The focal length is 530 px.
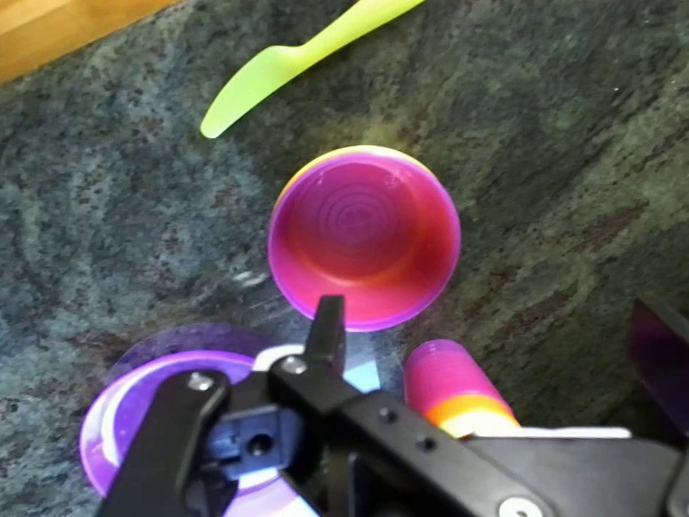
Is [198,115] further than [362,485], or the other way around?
[198,115]

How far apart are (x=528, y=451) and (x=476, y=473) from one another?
0.021 meters

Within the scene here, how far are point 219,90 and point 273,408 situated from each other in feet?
0.897

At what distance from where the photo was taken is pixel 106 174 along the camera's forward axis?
1.172 feet

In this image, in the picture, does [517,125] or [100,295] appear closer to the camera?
[517,125]

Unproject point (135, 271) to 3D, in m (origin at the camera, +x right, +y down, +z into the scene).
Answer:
(-0.147, 0.009, 0.387)

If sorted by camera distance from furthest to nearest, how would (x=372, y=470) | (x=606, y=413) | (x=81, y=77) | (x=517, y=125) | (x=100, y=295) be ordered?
(x=606, y=413)
(x=100, y=295)
(x=517, y=125)
(x=81, y=77)
(x=372, y=470)

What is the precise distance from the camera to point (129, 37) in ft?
1.071

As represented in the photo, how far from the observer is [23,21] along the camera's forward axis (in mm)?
1125

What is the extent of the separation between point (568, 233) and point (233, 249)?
255 mm

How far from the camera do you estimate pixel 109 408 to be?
425mm

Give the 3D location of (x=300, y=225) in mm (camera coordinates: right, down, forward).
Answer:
(-29, -22, 355)

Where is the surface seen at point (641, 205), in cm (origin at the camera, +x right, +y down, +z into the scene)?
(23.3, -4.2, 39.5)

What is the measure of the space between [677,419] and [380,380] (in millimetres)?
329

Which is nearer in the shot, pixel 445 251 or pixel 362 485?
pixel 362 485

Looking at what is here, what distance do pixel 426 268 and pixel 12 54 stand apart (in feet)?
3.829

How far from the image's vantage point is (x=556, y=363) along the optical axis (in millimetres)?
454

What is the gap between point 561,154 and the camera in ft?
1.224

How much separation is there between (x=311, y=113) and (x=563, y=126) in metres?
0.177

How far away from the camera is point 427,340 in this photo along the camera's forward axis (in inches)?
17.02

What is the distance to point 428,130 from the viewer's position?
359 millimetres

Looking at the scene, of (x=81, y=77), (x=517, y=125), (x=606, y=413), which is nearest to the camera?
(x=81, y=77)

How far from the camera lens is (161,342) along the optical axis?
0.412 metres
